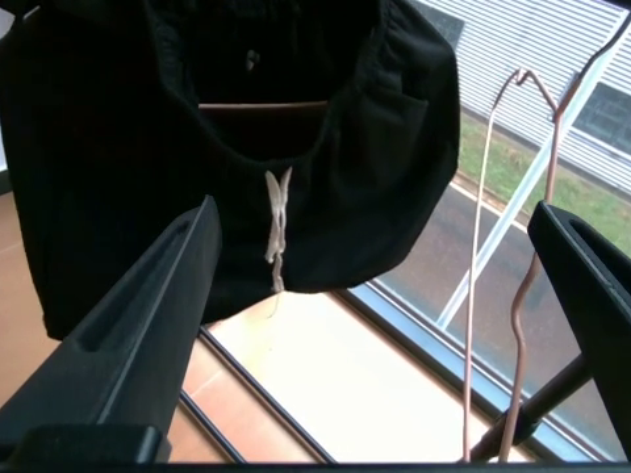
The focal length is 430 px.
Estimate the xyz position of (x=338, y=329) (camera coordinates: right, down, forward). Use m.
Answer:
(0.069, 0.265, 1.215)

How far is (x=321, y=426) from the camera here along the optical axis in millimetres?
1055

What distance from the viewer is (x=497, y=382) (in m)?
1.09

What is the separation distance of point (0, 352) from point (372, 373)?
38.98 inches

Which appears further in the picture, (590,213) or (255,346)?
(255,346)

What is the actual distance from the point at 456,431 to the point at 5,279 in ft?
4.46

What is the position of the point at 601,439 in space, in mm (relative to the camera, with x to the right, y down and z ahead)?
(700, 498, 979)

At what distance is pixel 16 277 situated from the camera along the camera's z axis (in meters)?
1.32

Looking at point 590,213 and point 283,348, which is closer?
point 590,213

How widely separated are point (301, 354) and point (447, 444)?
1.436ft

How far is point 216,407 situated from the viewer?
3.526 ft

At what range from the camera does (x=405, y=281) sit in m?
1.23

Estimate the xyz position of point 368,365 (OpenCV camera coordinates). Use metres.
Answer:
(0.148, 0.354, 1.153)

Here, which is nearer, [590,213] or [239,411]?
[590,213]

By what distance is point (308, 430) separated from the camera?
1.04 m

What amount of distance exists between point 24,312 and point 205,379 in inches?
22.84

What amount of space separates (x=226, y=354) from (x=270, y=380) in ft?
0.45

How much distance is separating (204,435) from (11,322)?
2.156 ft

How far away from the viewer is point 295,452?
1021 millimetres

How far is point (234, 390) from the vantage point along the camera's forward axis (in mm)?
1101

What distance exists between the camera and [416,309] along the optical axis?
120.0cm
